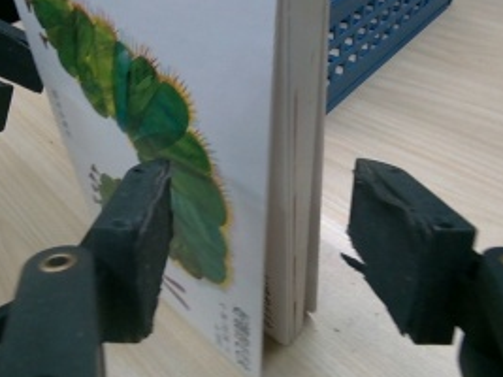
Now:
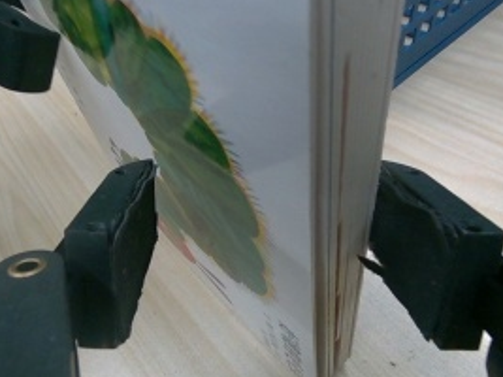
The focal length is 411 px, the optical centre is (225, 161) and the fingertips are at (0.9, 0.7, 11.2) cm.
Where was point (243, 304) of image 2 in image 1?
[201, 302]
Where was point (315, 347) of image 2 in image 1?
[263, 321]
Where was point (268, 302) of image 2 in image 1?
[226, 289]
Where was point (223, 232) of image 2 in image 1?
[194, 230]
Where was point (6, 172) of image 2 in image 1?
out of view
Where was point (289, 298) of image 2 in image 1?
[245, 279]
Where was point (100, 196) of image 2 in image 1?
[122, 194]
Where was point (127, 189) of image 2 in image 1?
[147, 187]
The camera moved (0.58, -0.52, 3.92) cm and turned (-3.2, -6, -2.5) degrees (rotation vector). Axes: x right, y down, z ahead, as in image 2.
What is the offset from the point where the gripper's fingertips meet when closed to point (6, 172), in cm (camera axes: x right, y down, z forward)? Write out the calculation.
Same point in image 1: out of view, so can't triangulate
Estimated depth ≈ 27.3 cm
Right of the camera ≈ -14.7 cm
Down from the camera ≈ 0.7 cm
From the fingertips = (right, down, depth) - fingertips = (-14.7, 0.7, 27.3) - (0.9, 0.7, 11.2) = (-15.6, 0.0, 16.1) cm
Between the fingers? no
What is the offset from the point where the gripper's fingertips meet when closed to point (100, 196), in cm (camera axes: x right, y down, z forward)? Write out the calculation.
Same point in image 1: (122, 194)
Lens distortion: small
Corrected for the turn = (122, 194) rotated by (3.2, 6, 2.5) degrees = (166, 167)
Disparity in x = 166 - 100 = 66 px
Pixels from centre = 166 - 225 = -59 px
Depth = (focal length * move right - pixels from centre * move ahead) / disparity = (411 * 0.58 - (-59) * 3.92) / 66 = (238.38 - (-231.28)) / 66 = 469.66 / 66 = 7.1 cm
Right of the camera = (x - centre x) * depth / focal length = (100 - 225) * 7.1 / 411 = -2.2 cm
Down from the camera = (y - centre y) * depth / focal length = (196 - 161) * 7.1 / 411 = 0.6 cm
From the fingertips = (right, down, depth) - fingertips = (-2.2, 0.6, 7.1) - (0.9, 0.7, 11.2) = (-3.1, -0.1, -4.1) cm
Between the fingers? maybe
